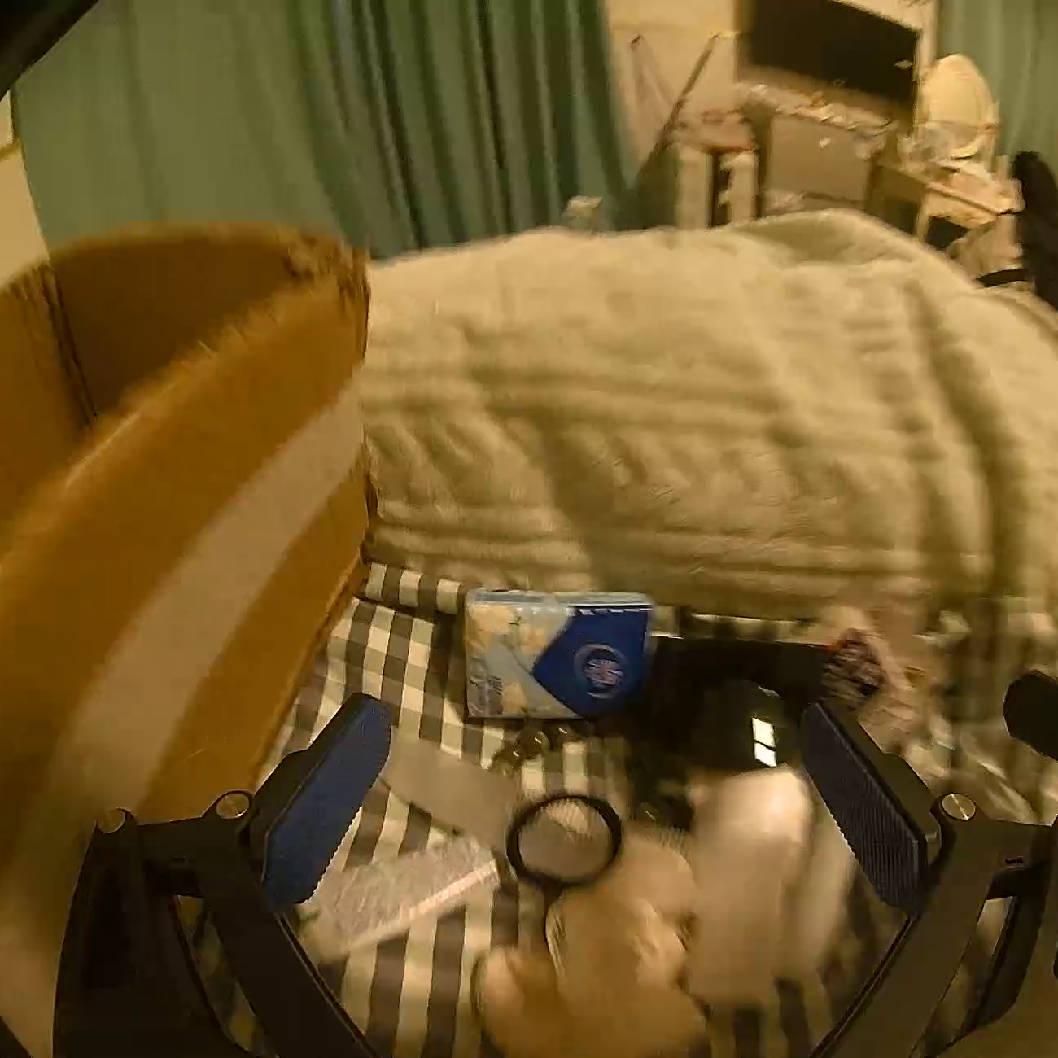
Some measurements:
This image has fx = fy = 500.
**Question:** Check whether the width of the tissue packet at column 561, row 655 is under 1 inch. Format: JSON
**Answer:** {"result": false}

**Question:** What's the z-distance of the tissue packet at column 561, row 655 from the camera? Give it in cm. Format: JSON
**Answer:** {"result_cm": 17.3}

